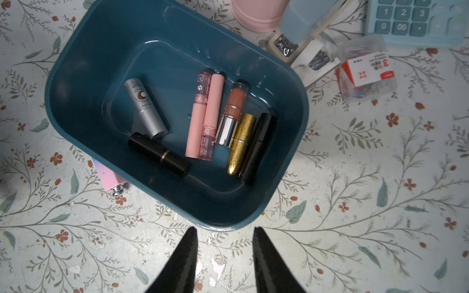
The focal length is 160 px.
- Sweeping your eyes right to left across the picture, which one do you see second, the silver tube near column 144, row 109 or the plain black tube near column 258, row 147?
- The silver tube.
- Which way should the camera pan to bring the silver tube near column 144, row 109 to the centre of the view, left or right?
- Left.
